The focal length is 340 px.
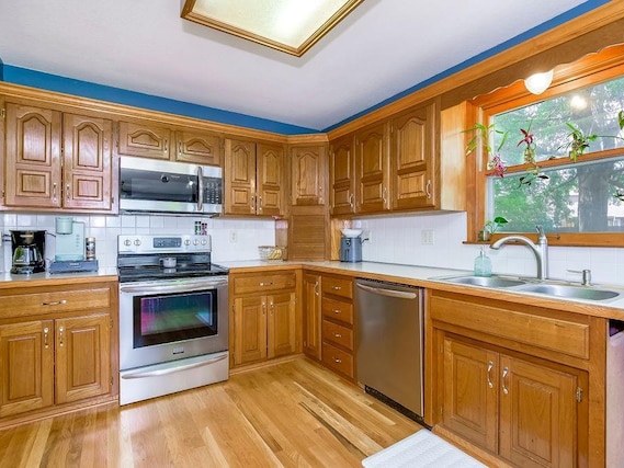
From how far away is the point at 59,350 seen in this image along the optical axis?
7.23 ft

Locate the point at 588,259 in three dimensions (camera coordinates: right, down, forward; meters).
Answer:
(1.55, 0.14, 1.88)

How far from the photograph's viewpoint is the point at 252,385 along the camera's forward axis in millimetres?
2678

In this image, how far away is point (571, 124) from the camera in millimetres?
2022

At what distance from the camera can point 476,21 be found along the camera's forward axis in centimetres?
198

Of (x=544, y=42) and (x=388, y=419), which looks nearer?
(x=544, y=42)

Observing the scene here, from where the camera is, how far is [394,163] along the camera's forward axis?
272 centimetres

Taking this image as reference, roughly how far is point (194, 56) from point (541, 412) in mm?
2887

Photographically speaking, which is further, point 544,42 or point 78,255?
point 78,255

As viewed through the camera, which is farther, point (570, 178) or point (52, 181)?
point (52, 181)

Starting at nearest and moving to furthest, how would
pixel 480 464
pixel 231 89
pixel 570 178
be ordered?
pixel 480 464
pixel 570 178
pixel 231 89

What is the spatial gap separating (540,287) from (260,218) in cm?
257

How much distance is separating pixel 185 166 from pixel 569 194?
282 centimetres

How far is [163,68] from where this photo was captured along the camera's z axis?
2538mm

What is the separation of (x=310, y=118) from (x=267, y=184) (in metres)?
0.93

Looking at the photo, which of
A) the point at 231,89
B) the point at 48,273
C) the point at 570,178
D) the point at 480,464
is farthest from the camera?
the point at 231,89

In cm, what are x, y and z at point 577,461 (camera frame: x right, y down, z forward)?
(110, 94, 138)

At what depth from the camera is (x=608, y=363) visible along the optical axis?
4.22ft

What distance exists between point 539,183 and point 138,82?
3.10 metres

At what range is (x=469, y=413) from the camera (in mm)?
1817

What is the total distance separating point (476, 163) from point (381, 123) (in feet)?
2.71

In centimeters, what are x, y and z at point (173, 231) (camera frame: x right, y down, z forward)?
(-129, -2, 317)

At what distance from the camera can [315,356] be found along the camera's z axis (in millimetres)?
3067
